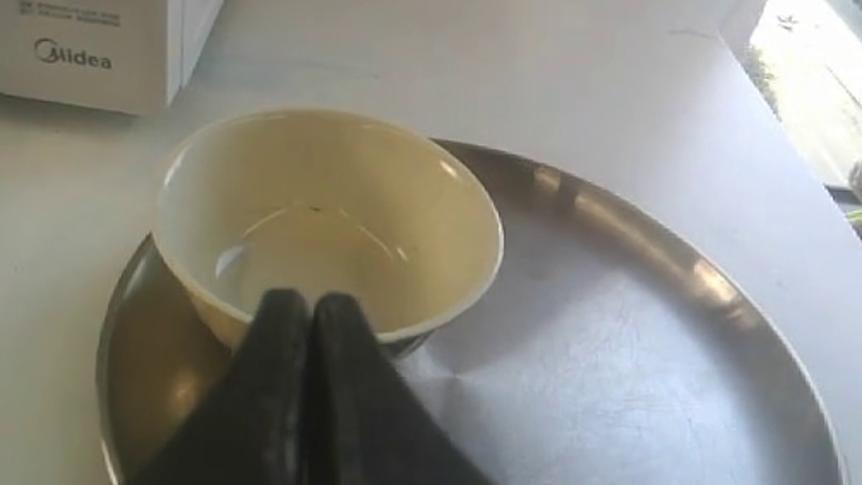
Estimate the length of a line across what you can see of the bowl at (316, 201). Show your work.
Actual size ~ 12.0 cm
Edge pixels: (153, 230), (499, 223)
Apparent size = sqrt((499 - 153)**2 + (230 - 223)**2) = 346 px
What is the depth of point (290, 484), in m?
0.073
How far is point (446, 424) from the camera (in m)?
0.289
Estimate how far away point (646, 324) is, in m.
0.334
